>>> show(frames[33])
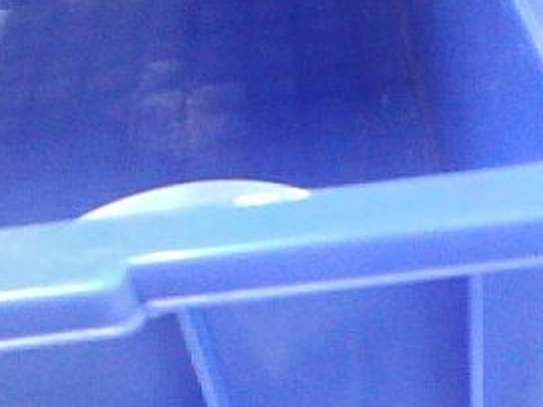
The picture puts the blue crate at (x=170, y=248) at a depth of 0.211m.
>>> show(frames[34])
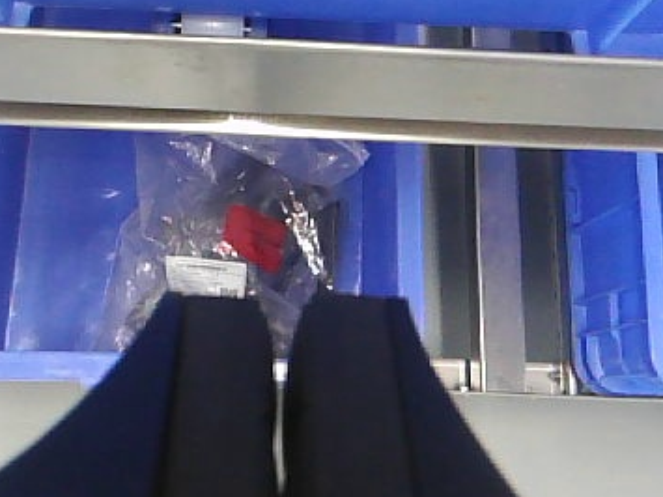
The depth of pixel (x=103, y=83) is 0.315m.
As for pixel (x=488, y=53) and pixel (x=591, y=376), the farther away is pixel (x=591, y=376).
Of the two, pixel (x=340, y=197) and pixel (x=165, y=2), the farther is pixel (x=340, y=197).
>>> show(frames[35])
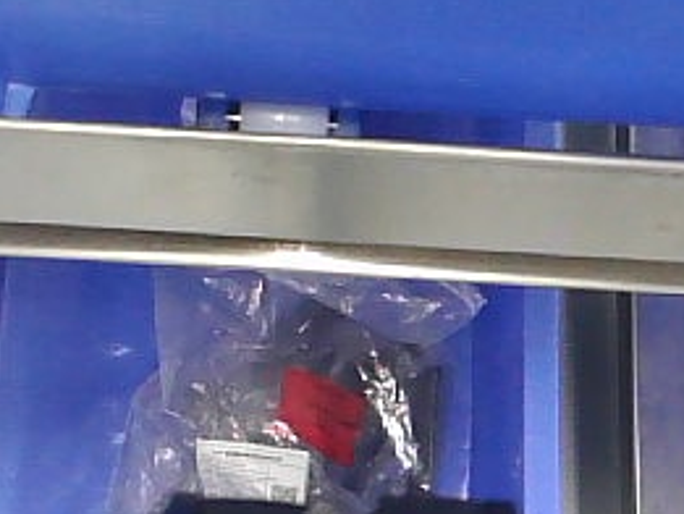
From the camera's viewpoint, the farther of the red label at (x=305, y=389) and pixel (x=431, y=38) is the red label at (x=305, y=389).
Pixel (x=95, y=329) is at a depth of 0.847m.
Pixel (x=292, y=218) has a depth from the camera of 0.320m.
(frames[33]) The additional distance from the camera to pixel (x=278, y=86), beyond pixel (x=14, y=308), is 0.350m.
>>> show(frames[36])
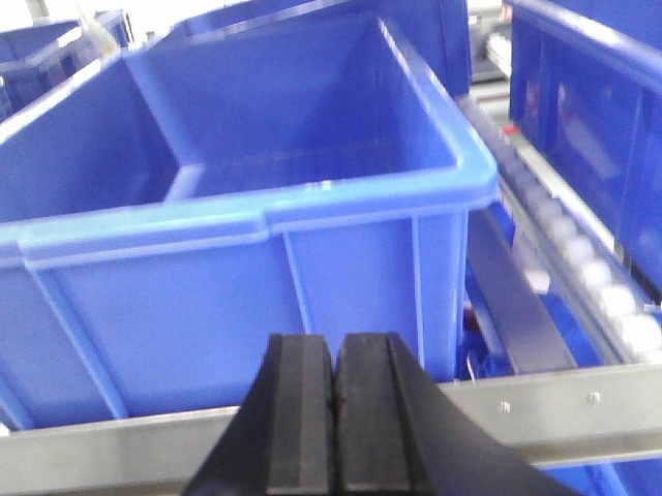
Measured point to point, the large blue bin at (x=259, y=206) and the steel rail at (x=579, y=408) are 0.256m apart.
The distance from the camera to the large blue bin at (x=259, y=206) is 0.254m.
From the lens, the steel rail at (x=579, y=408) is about 0.343m away.
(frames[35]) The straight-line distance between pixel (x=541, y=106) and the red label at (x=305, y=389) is 0.490m.
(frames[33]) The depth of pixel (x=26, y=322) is 0.210m.
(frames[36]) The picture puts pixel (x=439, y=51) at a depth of 0.722m.
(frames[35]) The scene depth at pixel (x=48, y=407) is 0.835m.
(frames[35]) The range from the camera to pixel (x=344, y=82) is 0.296m.
